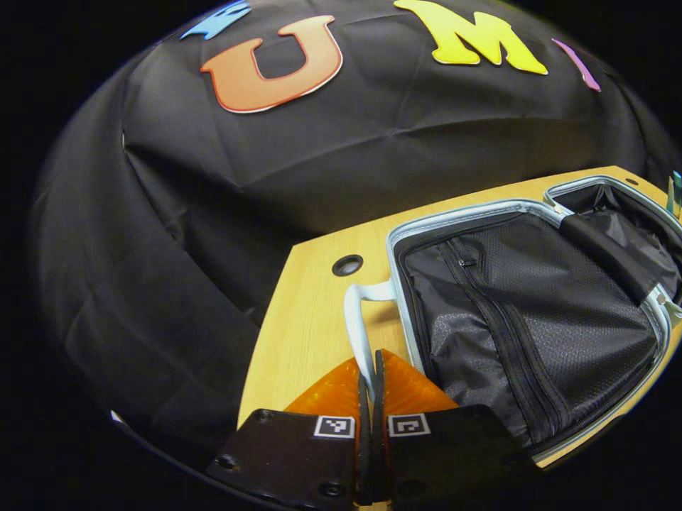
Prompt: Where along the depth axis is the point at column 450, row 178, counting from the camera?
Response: About 402 mm.

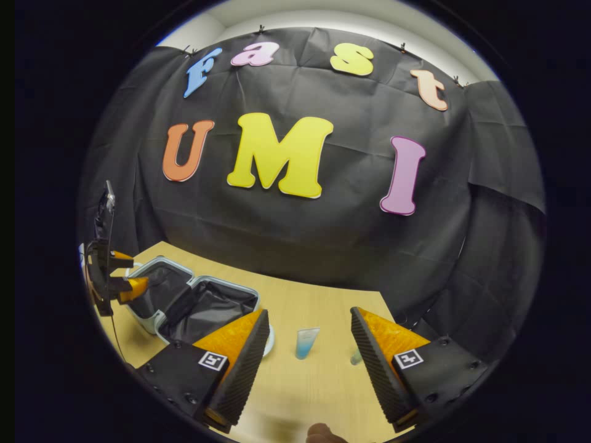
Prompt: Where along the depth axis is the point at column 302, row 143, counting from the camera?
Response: About 640 mm.

